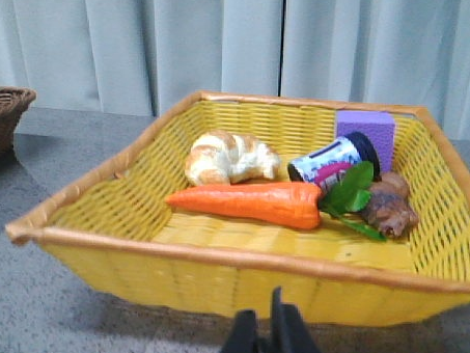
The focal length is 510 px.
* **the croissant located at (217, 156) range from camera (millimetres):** 498
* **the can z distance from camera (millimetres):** 474
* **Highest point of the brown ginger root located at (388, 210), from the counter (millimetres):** 41
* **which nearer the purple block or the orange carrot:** orange carrot
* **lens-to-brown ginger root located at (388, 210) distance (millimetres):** 434
